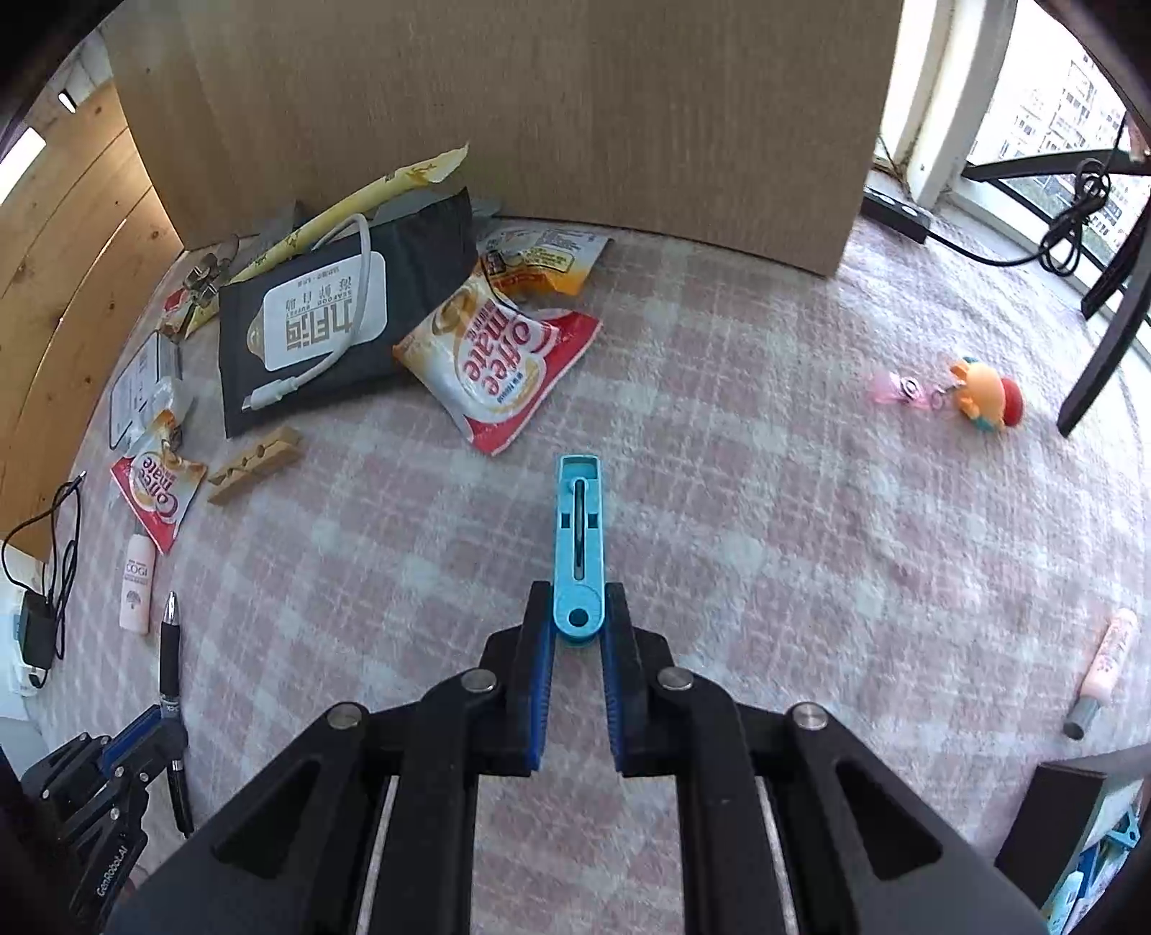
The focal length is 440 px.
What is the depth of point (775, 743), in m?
0.063
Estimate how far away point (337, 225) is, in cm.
15.5
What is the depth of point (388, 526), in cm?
14.9
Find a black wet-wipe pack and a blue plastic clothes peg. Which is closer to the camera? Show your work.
Black wet-wipe pack: at (346, 316), depth ≈ 15.5 cm
Blue plastic clothes peg: at (578, 533), depth ≈ 12.4 cm
Comparison: 12.4 < 15.5
Answer: blue plastic clothes peg
